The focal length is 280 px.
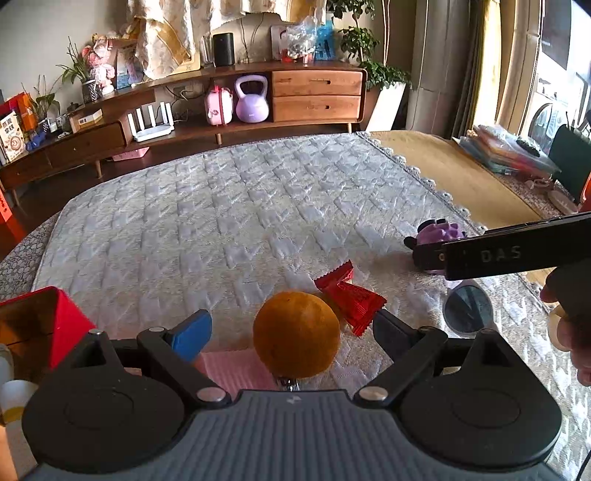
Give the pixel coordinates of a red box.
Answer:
[41,326]

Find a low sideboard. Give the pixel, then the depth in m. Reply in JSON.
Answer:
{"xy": [318, 96], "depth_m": 1.337}

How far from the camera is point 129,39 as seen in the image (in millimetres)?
1038

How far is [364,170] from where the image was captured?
368 mm

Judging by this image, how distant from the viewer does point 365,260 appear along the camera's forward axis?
0.811 ft

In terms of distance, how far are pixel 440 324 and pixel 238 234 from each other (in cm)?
20.4

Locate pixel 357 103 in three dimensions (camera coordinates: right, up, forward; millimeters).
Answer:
(364, 815, 1399)

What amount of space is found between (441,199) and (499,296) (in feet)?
0.518

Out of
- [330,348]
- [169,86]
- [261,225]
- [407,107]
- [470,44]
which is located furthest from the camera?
[407,107]

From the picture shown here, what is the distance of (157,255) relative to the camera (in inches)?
9.87

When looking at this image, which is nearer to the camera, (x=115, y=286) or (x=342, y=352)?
(x=342, y=352)

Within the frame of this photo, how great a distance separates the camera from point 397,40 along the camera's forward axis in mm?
1285

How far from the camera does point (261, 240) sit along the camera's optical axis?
0.874 feet

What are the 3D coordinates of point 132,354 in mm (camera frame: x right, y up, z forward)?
(-58, -39, 83)

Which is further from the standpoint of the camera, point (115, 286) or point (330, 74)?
point (330, 74)

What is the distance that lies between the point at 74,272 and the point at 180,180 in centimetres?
18.4

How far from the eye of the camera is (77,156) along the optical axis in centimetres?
120.6

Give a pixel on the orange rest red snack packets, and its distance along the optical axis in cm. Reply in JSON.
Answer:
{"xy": [349, 296], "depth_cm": 19.6}

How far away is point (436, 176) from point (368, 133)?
0.537ft

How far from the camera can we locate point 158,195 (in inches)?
12.66
